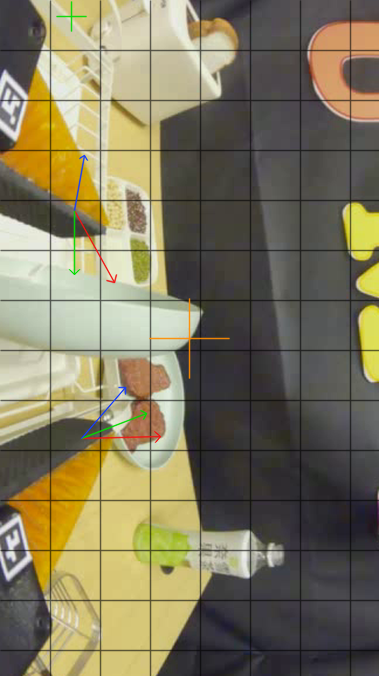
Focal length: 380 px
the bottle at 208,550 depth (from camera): 0.419 meters
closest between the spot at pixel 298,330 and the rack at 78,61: The rack at 78,61
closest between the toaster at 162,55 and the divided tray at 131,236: The toaster
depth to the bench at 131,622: 0.405 meters
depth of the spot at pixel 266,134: 0.672 meters
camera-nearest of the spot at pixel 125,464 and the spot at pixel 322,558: The spot at pixel 125,464
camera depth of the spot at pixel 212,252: 0.741 meters
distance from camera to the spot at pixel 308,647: 0.697 meters
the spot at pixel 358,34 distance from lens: 0.550 meters
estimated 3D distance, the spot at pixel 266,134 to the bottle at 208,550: 0.739 meters
